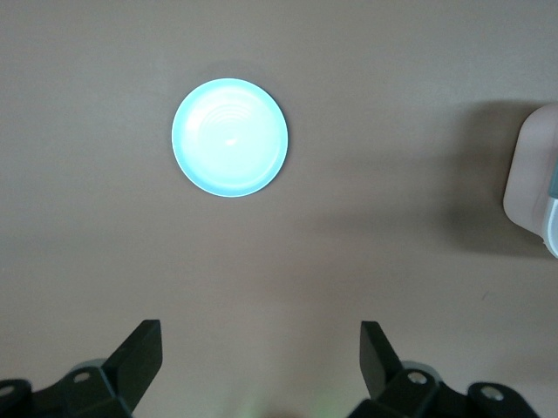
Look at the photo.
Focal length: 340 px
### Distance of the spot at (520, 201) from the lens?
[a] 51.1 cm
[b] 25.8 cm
a

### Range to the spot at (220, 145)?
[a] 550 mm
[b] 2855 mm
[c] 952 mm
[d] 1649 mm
a

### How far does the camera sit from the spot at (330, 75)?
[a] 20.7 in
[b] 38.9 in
a

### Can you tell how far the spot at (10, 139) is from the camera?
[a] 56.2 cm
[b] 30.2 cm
a

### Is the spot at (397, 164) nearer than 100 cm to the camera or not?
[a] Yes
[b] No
a

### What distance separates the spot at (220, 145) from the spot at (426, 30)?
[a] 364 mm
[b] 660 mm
a

